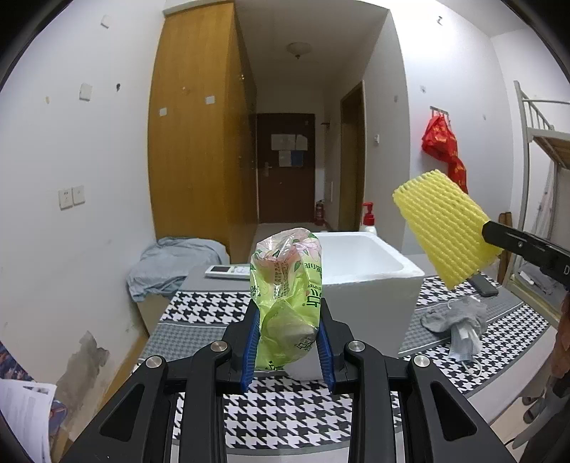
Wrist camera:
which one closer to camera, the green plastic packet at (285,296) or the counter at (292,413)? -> The green plastic packet
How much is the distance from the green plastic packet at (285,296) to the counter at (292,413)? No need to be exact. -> 211 mm
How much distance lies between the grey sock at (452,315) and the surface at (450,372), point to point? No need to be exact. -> 109 mm
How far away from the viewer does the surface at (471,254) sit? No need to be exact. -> 133 mm
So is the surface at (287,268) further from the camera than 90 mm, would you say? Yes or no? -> Yes
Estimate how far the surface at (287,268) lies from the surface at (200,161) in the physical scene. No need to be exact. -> 1445 mm
